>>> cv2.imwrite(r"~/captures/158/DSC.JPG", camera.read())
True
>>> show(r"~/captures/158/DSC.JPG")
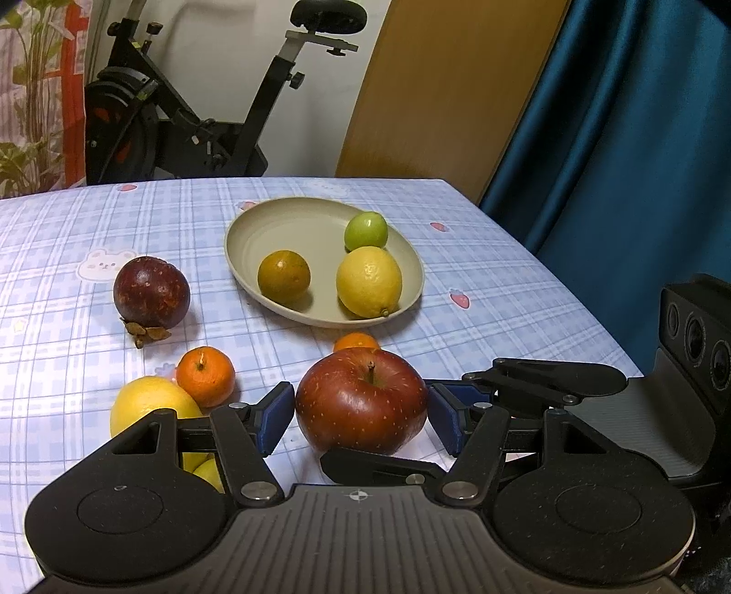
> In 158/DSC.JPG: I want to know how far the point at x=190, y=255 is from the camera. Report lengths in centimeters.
Roughly 30.2 cm
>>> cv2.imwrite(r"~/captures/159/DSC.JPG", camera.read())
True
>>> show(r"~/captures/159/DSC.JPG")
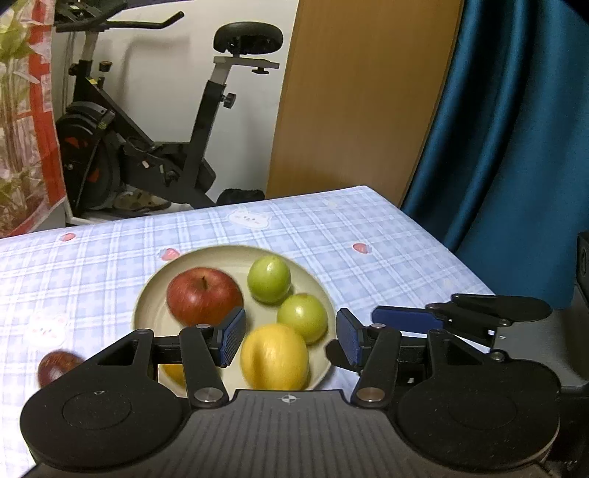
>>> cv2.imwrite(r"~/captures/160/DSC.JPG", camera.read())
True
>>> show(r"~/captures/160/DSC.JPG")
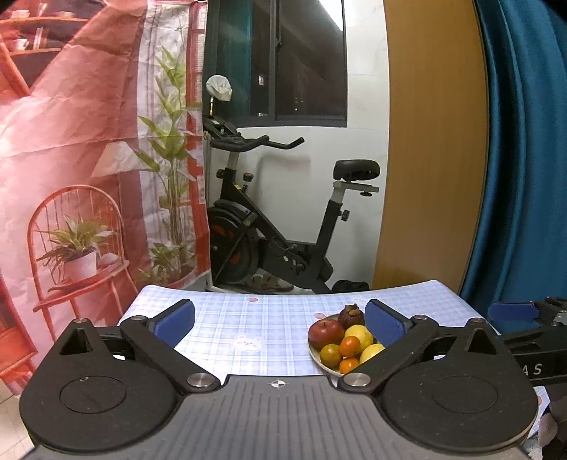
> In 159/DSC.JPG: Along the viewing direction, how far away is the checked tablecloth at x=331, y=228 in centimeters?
Roughly 42.6 cm
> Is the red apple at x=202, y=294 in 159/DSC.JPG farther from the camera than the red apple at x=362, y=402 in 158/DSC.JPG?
Yes
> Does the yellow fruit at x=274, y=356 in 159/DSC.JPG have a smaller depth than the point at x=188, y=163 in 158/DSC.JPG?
Yes
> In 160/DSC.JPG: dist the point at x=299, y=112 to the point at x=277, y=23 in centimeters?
Roughly 68.6 cm
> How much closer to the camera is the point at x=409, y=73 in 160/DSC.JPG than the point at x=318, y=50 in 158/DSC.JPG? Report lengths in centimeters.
35.8 cm
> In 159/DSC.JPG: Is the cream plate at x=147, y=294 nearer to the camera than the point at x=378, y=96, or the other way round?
The cream plate at x=147, y=294
